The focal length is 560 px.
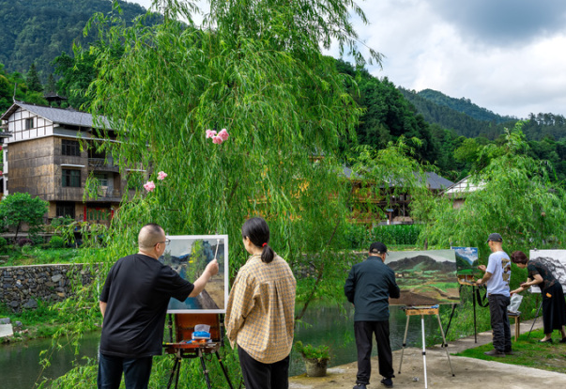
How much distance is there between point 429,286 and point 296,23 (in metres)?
3.71

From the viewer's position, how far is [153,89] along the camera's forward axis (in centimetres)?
621

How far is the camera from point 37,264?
20.1 metres

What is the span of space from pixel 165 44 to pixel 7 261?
1723 cm

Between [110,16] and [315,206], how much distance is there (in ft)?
11.4

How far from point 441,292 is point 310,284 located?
172 cm

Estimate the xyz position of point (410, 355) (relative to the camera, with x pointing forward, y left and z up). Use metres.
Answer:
(7.42, -1.64, -2.09)

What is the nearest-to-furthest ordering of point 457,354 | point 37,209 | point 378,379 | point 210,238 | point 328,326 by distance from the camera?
1. point 210,238
2. point 378,379
3. point 457,354
4. point 328,326
5. point 37,209

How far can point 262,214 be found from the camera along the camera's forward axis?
5.98 m

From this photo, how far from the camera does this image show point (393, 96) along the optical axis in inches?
1908

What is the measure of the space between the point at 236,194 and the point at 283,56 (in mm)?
1645

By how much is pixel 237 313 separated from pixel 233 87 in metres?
3.43

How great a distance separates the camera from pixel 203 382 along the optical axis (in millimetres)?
6384

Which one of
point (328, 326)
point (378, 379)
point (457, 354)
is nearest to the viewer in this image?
point (378, 379)

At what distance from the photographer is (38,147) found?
100ft

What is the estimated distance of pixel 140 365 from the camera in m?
3.64

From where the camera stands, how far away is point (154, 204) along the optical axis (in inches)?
236

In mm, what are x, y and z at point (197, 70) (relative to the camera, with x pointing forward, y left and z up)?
(6413, 985, 1417)

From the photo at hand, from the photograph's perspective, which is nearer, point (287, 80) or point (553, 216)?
point (287, 80)

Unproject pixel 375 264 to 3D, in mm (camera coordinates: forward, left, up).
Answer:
(5617, -907, -688)

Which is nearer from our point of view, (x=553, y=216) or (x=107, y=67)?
(x=107, y=67)

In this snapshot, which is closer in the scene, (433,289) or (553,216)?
(433,289)

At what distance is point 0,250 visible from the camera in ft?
72.2
